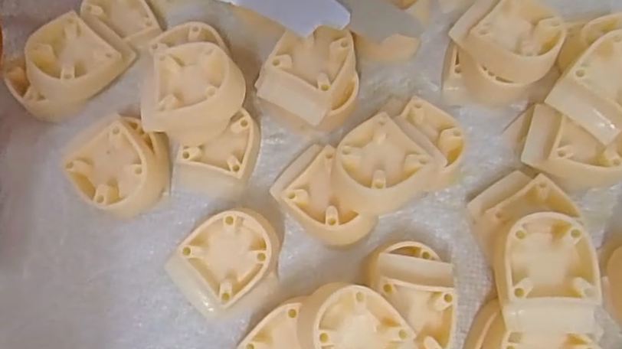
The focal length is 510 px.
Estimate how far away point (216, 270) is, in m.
0.282
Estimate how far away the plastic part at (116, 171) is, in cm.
32.3
